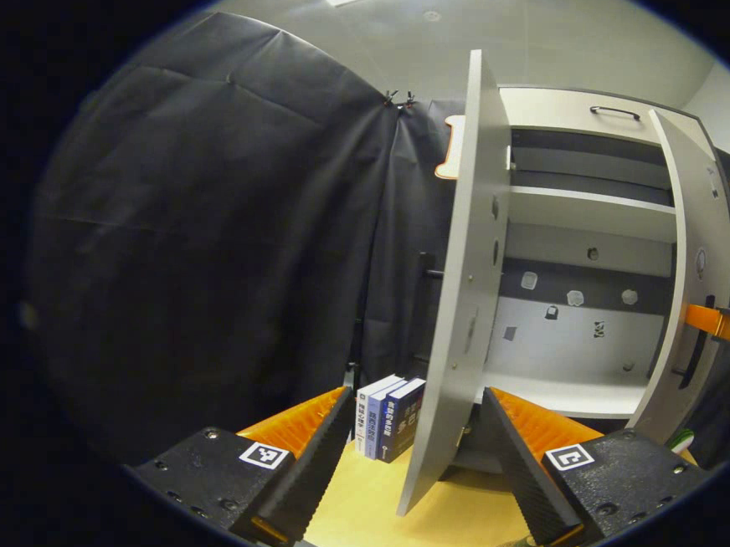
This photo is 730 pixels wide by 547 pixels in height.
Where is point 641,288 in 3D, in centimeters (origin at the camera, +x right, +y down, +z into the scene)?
(65.8, 4.2, 38.4)

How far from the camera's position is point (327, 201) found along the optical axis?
2.117 feet

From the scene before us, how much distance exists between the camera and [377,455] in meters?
0.60

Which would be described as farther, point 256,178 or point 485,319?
point 256,178

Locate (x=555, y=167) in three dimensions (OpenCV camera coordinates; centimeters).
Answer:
(45.7, -30.9, 49.1)

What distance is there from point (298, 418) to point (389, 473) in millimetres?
702

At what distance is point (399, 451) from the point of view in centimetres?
61.6

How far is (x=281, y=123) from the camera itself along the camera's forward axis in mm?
480

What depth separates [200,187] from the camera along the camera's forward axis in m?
0.40

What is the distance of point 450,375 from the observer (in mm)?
217

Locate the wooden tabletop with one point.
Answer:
[381,513]

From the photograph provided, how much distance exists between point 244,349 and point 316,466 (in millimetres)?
534

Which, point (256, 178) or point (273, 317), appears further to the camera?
point (273, 317)

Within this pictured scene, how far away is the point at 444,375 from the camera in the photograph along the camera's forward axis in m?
0.20

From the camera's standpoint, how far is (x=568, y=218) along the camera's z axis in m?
0.45

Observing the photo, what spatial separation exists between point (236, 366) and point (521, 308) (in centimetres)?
69.8

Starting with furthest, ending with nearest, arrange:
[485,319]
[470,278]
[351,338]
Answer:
[351,338]
[485,319]
[470,278]

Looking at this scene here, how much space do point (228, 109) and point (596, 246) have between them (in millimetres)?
889

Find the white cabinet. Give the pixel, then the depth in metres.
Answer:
[581,212], 0.385 metres
